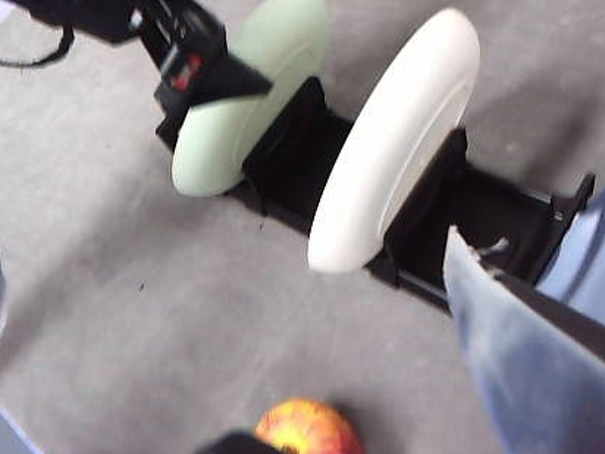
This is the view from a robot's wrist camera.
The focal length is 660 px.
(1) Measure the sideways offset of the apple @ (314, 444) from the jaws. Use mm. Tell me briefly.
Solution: Estimate: 52 mm right.
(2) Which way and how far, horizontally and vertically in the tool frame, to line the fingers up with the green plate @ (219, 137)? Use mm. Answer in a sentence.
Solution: It's 7 mm left and 99 mm down in the gripper's frame.
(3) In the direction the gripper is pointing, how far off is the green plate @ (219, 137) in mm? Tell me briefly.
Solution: 327 mm ahead.
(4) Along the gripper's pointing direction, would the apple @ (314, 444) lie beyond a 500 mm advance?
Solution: nope
